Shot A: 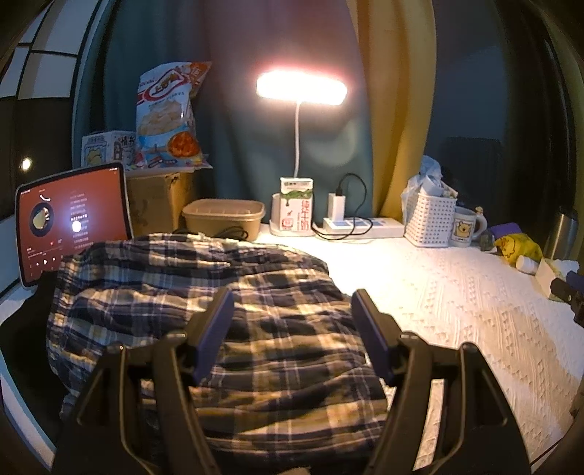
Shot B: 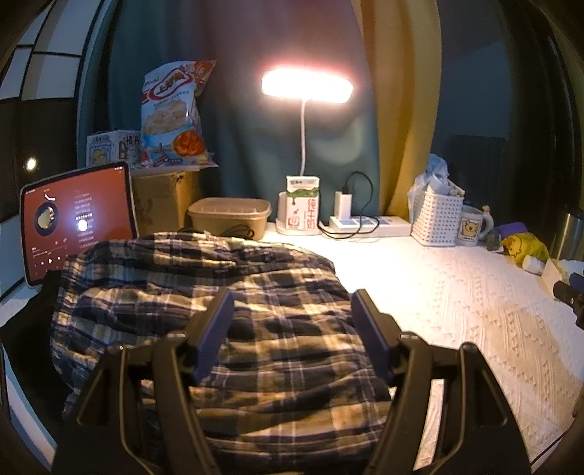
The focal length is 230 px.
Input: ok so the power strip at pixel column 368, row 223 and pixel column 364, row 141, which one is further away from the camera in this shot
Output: power strip at pixel column 368, row 223
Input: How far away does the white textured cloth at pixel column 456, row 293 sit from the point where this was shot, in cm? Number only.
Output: 26.9
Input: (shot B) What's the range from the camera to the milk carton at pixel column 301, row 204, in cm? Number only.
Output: 44.7
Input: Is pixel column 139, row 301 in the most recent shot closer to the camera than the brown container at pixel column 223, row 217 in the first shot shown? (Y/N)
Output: Y
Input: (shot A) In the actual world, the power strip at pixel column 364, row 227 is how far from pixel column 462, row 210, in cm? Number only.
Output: 28.1
